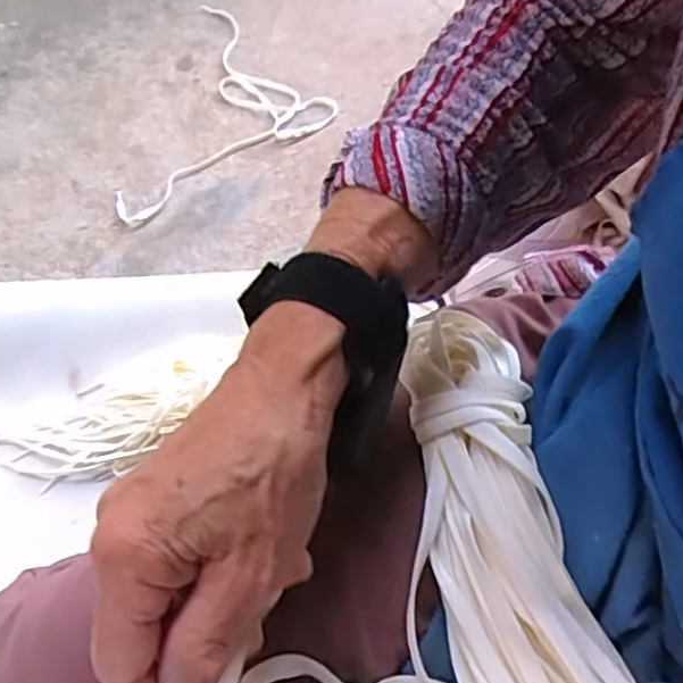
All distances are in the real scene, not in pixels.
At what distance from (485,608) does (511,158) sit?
0.591 ft

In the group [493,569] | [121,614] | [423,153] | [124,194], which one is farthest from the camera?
[124,194]

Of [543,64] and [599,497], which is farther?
[599,497]

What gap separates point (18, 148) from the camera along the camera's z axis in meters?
0.993

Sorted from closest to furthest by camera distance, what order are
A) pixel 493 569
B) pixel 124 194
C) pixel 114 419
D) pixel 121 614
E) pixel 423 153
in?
pixel 121 614 < pixel 423 153 < pixel 493 569 < pixel 114 419 < pixel 124 194

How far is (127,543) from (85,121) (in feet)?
3.016

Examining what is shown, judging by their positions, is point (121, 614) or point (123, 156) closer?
point (121, 614)

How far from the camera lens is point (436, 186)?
0.889 feet

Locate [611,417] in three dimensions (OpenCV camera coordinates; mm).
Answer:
(121, 34, 341)

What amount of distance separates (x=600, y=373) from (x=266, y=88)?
0.840 m

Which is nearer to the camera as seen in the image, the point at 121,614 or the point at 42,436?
the point at 121,614

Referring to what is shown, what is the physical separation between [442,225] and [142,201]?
28.37 inches

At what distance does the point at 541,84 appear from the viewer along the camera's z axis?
11.45 inches

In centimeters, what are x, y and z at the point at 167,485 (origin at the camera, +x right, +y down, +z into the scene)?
(-5.5, 4.6, 23.6)

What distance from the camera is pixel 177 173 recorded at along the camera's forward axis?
0.951 m

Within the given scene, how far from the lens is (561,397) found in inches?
13.60

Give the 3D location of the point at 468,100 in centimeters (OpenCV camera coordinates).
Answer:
(4.9, -9.2, 28.0)

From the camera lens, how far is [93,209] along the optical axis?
914mm

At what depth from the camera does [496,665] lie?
0.302 metres

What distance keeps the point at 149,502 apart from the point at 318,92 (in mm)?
920

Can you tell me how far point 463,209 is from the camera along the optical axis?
11.09 inches

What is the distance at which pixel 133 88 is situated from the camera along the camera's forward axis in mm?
1058

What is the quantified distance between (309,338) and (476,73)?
0.409ft
